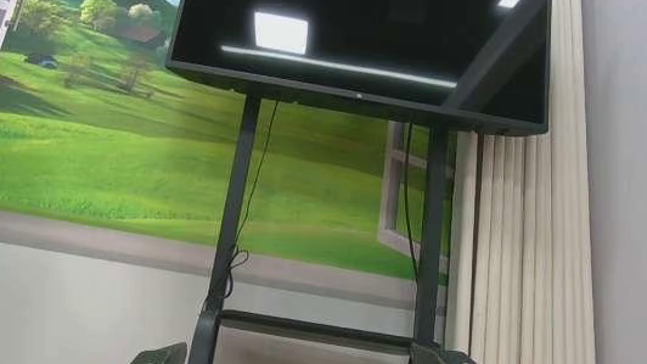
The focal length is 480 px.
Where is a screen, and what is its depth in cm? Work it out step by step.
Location: (361, 20)
Edges: (173, 36), (548, 41)
Apparent span = sqrt((548 - 173)**2 + (41 - 36)**2) = 375 px
True span ~ 93.7 cm
Distance = focal length * true span / apparent span = 480 * 93.7 / 375 = 119.9 cm
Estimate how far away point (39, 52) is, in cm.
134.1
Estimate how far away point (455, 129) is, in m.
1.200
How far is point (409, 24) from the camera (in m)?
1.175
